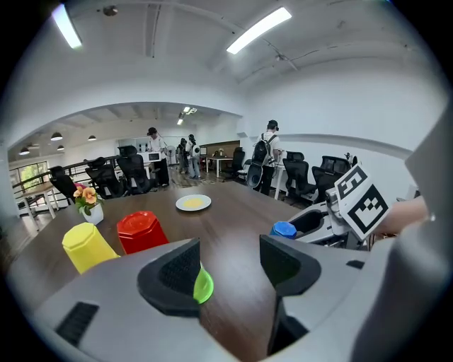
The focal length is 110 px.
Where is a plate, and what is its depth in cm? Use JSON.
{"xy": [194, 202], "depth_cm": 46.5}
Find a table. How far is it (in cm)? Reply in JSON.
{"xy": [233, 216], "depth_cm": 38.3}
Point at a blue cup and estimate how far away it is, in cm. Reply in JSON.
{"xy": [284, 230], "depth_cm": 18.6}
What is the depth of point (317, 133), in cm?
155.4
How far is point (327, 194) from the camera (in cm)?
15.1
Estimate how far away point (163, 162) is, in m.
2.584
